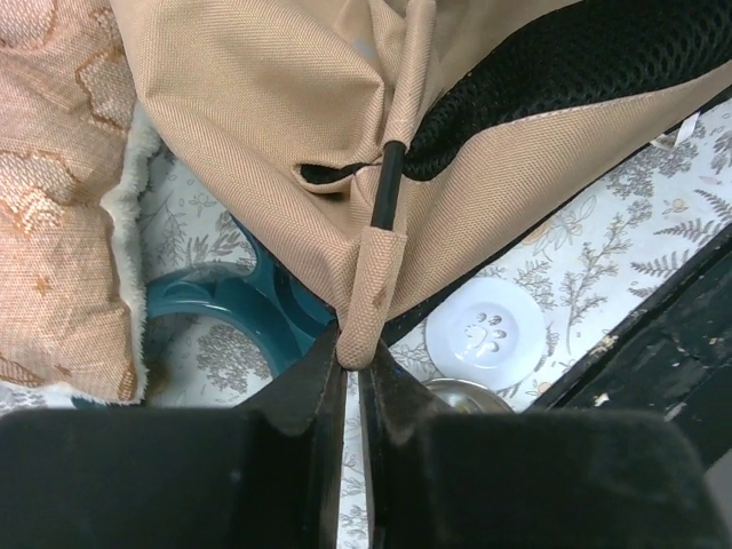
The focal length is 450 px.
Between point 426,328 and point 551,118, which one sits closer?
point 551,118

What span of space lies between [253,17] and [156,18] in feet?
0.108

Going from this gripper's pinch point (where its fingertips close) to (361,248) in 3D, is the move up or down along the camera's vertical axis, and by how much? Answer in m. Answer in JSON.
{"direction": "up", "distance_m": 0.026}

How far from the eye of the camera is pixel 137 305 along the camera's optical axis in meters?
0.283

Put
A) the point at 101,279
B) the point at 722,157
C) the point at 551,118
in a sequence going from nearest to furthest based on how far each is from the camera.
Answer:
1. the point at 551,118
2. the point at 101,279
3. the point at 722,157

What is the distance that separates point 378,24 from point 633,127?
0.095m

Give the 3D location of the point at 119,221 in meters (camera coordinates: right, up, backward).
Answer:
(-0.154, 0.037, -0.289)

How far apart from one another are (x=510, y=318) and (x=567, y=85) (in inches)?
9.28

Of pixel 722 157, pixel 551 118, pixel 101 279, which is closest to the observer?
pixel 551 118

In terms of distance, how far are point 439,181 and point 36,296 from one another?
0.766 ft

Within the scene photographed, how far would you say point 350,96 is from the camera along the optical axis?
0.507 feet

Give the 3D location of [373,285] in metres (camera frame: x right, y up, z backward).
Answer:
(0.004, -0.002, -0.111)

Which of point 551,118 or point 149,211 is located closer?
point 551,118

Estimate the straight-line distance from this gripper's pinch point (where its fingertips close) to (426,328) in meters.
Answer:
0.213

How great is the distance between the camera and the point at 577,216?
1.124ft

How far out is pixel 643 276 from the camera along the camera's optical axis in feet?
1.130

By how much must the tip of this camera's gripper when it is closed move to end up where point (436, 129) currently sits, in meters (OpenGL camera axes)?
(0.029, 0.070, -0.007)

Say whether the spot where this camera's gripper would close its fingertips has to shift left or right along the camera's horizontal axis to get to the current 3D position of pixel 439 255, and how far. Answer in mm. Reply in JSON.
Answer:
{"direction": "right", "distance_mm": 28}

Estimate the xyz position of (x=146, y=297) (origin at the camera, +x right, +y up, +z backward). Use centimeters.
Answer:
(-13.8, -1.3, -29.3)

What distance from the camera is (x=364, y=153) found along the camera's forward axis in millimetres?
147

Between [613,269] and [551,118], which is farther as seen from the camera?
[613,269]

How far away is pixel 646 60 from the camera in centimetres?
13.3

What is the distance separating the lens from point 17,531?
2.9cm

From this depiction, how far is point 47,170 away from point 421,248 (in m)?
0.233

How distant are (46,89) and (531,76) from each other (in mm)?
282

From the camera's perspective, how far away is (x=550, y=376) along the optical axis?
1.166 ft

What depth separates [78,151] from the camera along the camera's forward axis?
27.0 cm
